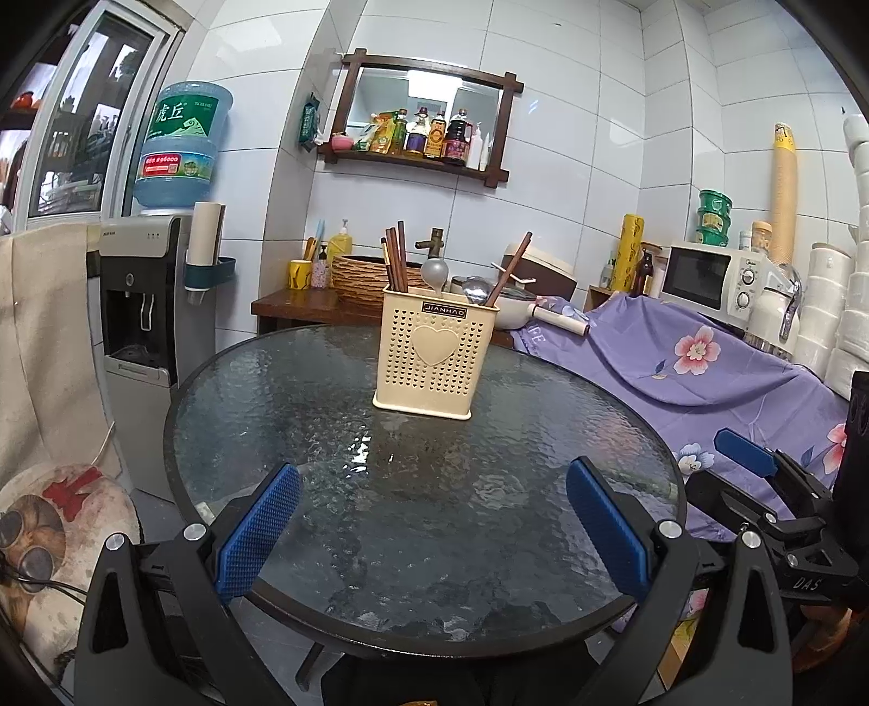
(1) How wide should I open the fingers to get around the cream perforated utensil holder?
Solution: About 12.9 cm
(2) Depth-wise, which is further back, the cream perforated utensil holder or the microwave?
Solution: The microwave
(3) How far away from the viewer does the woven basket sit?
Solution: About 92.7 cm
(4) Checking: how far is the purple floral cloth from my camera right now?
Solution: About 69.3 cm
